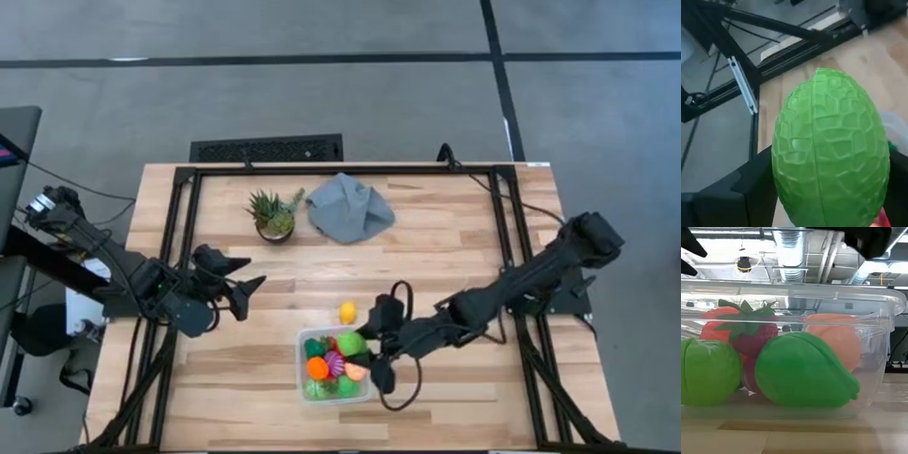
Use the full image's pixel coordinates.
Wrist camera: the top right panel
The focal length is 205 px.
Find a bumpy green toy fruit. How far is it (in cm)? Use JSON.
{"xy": [831, 151], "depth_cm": 6.9}
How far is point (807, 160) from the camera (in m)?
0.069
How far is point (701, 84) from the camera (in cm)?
282.6
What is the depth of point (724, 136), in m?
1.903
